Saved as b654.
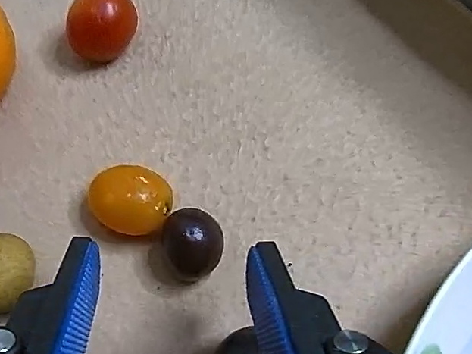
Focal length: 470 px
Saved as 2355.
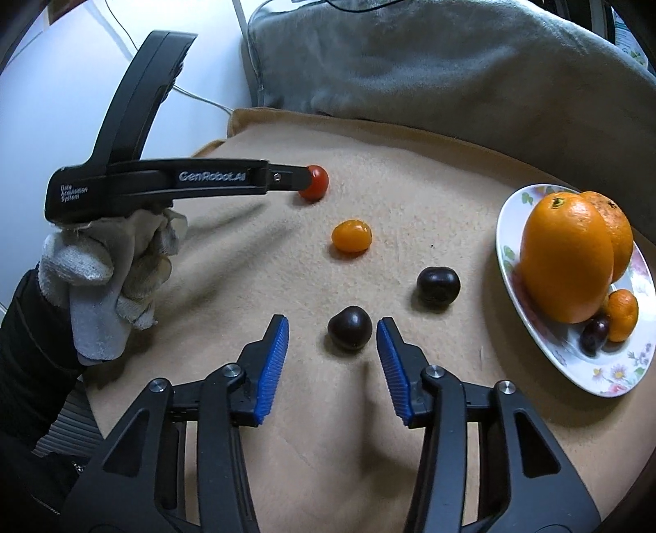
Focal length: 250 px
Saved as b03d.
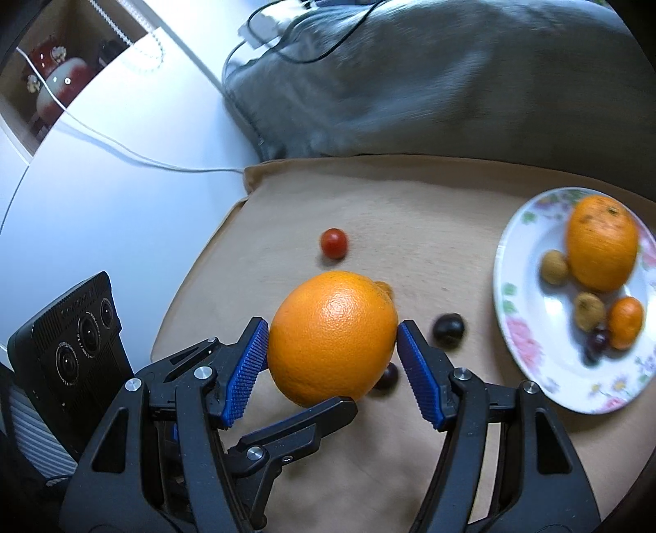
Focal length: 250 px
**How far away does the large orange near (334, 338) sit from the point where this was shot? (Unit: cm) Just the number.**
10

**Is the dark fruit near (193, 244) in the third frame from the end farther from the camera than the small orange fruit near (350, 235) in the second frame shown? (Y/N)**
N.

